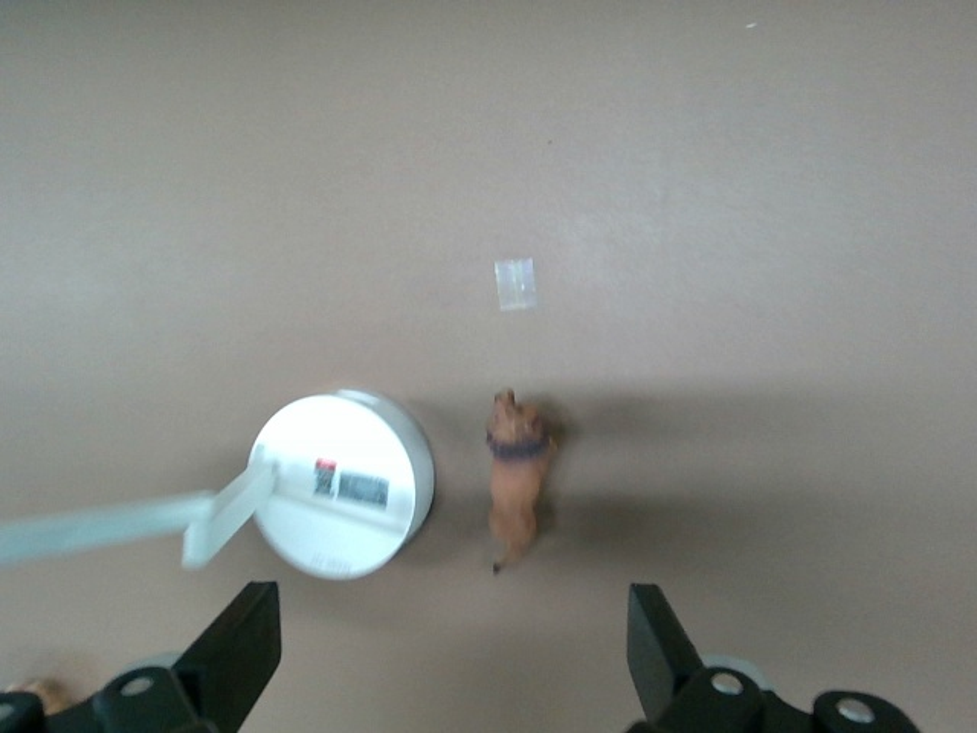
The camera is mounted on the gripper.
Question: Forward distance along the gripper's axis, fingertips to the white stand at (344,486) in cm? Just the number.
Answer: 20.9

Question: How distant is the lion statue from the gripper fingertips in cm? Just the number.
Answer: 15.6

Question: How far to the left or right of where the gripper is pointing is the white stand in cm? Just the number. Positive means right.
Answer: -8.5

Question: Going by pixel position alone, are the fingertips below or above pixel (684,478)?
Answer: below

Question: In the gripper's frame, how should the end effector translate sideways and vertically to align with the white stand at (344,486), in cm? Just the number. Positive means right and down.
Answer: (-8.5, 2.8)

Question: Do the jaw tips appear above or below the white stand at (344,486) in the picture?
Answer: below

